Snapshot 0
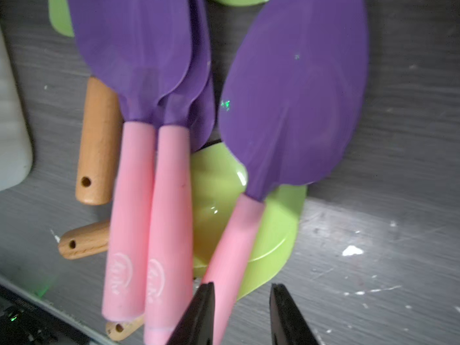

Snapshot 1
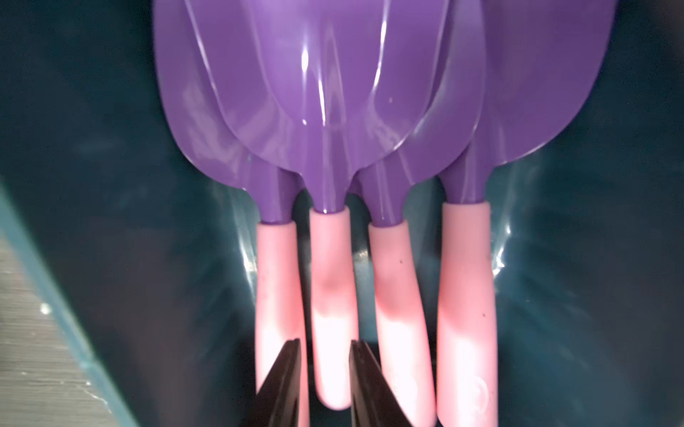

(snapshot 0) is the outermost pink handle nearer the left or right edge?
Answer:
Left
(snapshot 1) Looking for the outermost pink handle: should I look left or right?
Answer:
Right
